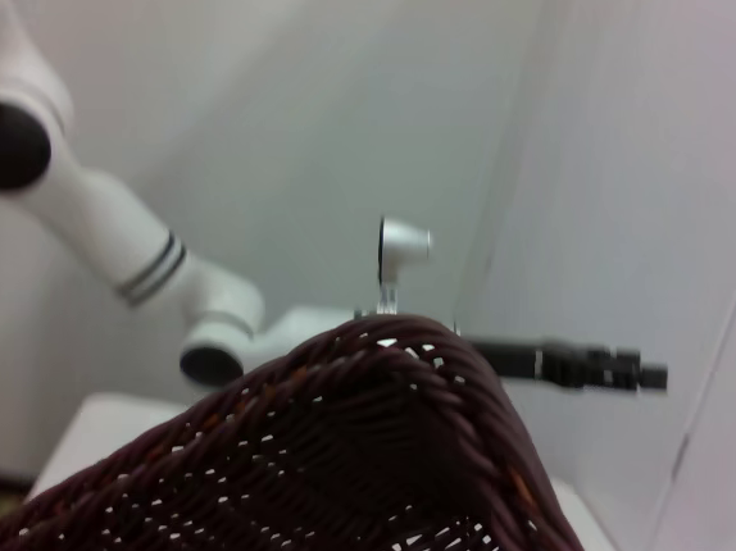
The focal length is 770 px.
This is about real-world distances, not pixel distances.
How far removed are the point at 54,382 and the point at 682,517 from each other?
3.053 ft

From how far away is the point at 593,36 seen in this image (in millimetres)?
1026

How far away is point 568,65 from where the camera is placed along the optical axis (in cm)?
108.7

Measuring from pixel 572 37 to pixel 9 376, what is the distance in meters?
0.981

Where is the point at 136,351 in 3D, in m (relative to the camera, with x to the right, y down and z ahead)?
(-0.364, 0.120, 1.231)

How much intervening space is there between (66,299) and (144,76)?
0.355m

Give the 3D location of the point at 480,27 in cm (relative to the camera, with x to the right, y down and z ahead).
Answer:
(16.7, -37.0, 116.0)

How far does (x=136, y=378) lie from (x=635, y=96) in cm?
84.7

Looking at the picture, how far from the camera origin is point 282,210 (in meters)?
1.223

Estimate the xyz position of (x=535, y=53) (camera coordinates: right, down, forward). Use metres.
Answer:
(0.257, -0.342, 1.192)

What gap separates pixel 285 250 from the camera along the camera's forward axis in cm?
124.9

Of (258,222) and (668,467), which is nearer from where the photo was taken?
(668,467)

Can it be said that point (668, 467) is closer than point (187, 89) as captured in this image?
Yes

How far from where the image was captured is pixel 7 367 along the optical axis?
1217 millimetres

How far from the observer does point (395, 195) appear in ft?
4.072

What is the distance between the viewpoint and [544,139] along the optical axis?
113.7 centimetres

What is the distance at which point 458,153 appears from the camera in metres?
1.231

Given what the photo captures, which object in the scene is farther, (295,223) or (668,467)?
(295,223)

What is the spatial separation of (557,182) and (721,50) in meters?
0.334

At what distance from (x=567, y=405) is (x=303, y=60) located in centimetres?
61.4

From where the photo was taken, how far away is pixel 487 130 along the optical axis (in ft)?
4.014
